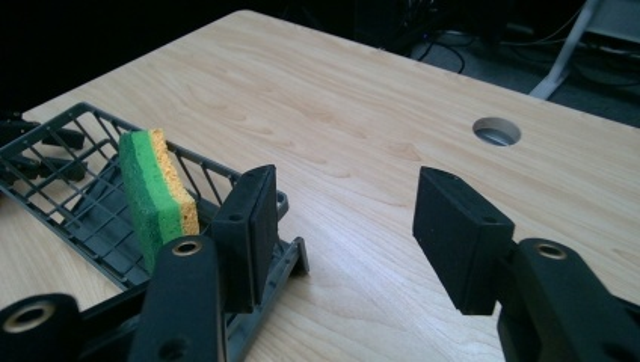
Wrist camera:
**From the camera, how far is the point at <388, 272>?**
Its depth is about 10.5 inches.

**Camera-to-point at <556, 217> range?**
Roughly 11.3 inches.

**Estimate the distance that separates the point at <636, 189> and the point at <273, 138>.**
Straight line: 14.2 inches.

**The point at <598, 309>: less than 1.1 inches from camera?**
No

